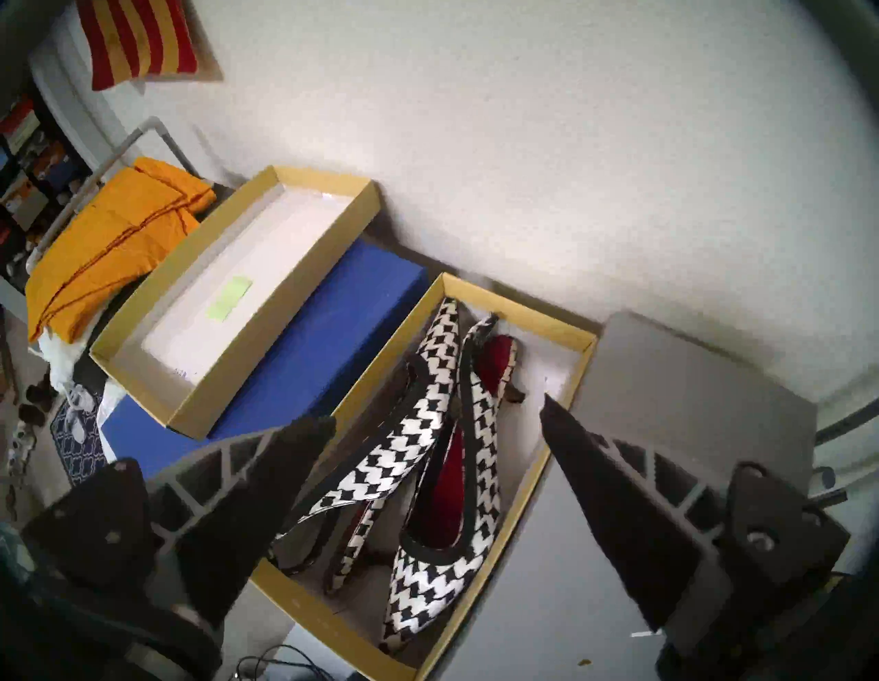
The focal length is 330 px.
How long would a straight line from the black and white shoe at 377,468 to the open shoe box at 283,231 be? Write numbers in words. eleven inches
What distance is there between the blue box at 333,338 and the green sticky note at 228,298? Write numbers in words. five inches
